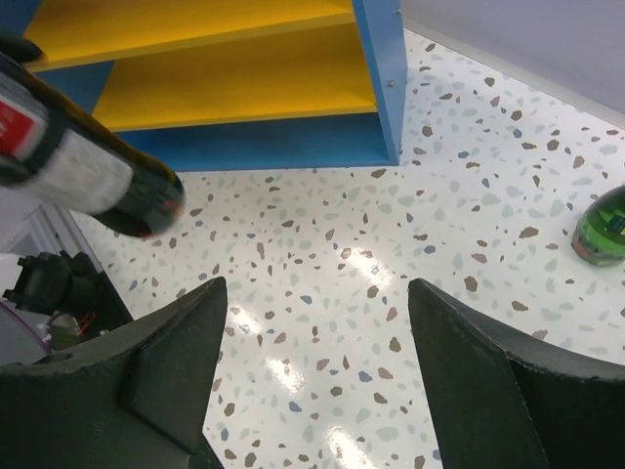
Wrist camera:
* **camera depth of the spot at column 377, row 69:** 16.5 inches.
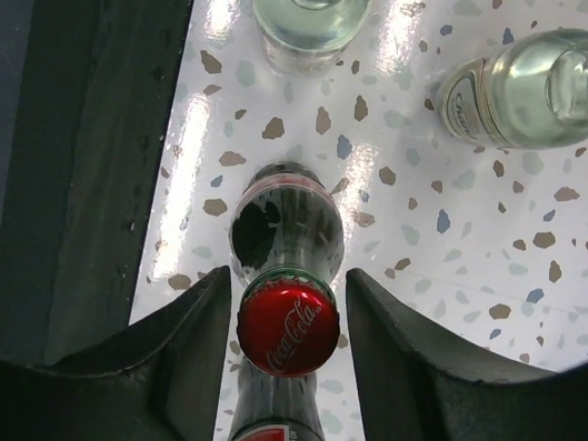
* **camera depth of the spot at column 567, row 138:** 9.0 inches.
